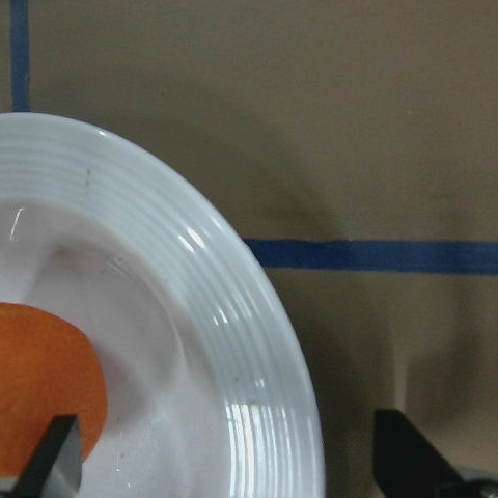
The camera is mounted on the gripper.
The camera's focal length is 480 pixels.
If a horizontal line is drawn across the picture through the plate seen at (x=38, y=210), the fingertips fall below it.
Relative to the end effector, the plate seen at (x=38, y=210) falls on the left.
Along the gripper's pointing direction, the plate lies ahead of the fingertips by 0.020 m.
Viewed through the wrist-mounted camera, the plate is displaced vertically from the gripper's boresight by 0.070 m up.
